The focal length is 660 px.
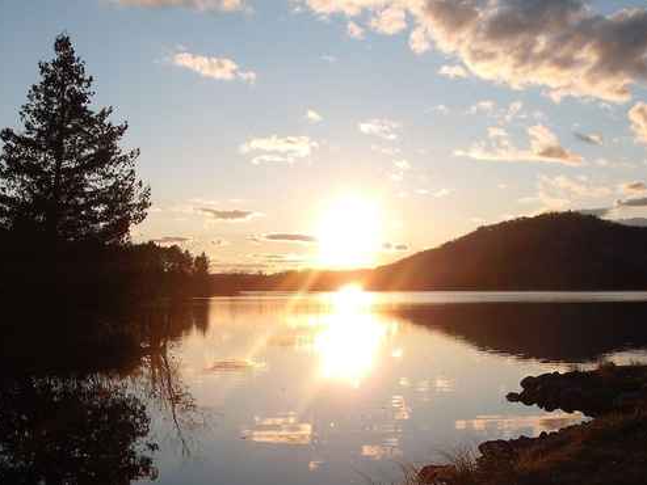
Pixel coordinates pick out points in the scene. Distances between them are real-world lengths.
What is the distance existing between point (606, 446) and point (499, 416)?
1321 centimetres

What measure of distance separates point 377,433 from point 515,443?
18.9ft

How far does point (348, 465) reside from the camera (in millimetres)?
22023

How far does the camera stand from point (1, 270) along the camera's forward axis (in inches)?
1608

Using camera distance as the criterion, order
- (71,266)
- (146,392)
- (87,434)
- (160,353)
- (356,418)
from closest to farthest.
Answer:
1. (87,434)
2. (356,418)
3. (146,392)
4. (71,266)
5. (160,353)

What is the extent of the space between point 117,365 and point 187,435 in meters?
22.9

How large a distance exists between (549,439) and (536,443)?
730mm

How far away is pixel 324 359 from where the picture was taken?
5651cm

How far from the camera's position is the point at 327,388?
133 ft

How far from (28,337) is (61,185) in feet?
35.0

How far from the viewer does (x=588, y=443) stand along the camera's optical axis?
1930cm

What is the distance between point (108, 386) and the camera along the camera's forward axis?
120 feet

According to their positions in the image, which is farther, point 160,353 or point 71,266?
point 160,353

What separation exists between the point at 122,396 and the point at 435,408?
15973 millimetres

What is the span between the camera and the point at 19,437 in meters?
22.5

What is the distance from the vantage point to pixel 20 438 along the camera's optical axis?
73.1 ft

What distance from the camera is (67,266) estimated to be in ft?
141

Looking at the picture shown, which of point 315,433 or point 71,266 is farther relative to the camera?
point 71,266

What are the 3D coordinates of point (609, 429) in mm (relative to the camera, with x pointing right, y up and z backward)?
(8535, -5596, -20380)

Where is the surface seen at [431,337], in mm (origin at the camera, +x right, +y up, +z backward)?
(12113, -10763, -75842)

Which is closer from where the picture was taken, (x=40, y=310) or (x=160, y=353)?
(x=40, y=310)

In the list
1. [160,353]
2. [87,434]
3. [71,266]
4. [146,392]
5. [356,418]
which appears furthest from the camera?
[160,353]

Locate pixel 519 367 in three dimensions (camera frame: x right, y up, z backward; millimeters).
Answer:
(14206, -9138, -49263)
